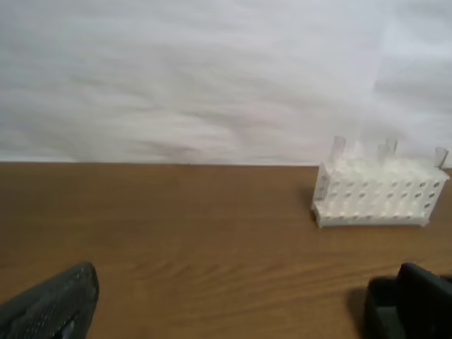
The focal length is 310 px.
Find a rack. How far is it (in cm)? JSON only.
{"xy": [379, 192], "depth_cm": 44.4}
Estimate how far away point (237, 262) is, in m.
0.394
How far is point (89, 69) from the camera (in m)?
0.506
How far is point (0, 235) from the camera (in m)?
0.411
